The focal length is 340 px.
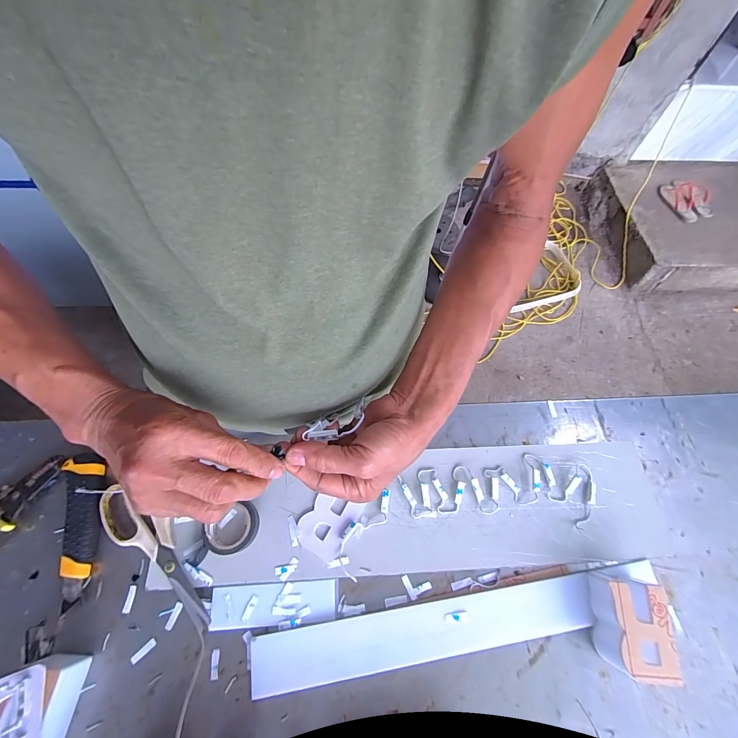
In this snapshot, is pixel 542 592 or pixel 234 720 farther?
pixel 542 592

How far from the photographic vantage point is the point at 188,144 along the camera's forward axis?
0.483ft

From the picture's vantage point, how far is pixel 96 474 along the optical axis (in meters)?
0.409

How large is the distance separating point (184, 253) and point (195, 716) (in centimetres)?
43.2

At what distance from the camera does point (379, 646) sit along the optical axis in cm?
35.5

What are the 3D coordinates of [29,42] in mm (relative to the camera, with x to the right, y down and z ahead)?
(-124, -119, 123)

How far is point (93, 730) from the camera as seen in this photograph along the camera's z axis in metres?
0.326

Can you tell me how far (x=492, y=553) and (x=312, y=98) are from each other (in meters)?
0.448

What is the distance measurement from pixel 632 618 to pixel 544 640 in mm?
91

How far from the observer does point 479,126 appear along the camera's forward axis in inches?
6.98

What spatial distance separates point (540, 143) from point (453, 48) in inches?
4.57

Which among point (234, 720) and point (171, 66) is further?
point (234, 720)

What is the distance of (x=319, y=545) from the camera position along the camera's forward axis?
39.0 cm

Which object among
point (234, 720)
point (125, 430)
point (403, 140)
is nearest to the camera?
point (403, 140)

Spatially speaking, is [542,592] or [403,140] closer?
[403,140]

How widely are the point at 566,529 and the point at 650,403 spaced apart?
9.32 inches

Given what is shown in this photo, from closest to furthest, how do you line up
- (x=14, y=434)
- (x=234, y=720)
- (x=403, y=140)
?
1. (x=403, y=140)
2. (x=234, y=720)
3. (x=14, y=434)

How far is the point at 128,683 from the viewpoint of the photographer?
13.40 inches

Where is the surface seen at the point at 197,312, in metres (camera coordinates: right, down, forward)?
(-0.119, -0.039, 0.235)

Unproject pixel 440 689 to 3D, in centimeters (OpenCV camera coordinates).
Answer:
(7.3, 32.7, 34.5)

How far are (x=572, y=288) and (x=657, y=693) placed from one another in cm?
149.7

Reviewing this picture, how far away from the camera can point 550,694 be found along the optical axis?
347 mm

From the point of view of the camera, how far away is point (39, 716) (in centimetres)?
29.5
